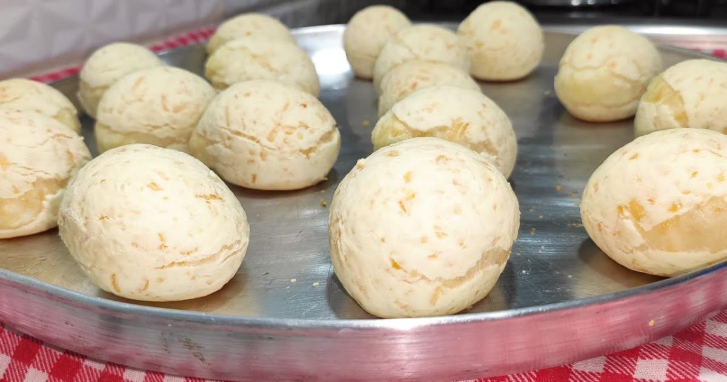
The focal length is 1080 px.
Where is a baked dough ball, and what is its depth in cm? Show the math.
Pixel: (421, 229)
Edges: (334, 268), (510, 188)
Apparent size = √((510 - 334)² + (268 - 188)²) = 193 px
Real size ≈ 5.2 cm
Depth = focal length × real size / apparent size = 1080 × 5.2 / 193 = 29.1 cm
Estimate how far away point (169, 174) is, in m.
0.31
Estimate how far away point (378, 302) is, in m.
0.29
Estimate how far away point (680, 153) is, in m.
0.31
